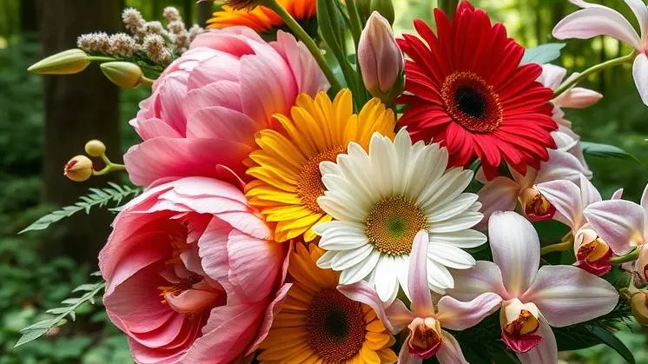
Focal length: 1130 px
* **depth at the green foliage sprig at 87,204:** 69.3 cm.
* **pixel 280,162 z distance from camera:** 64.1 cm.
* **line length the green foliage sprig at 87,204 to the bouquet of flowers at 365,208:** 18.4 cm.
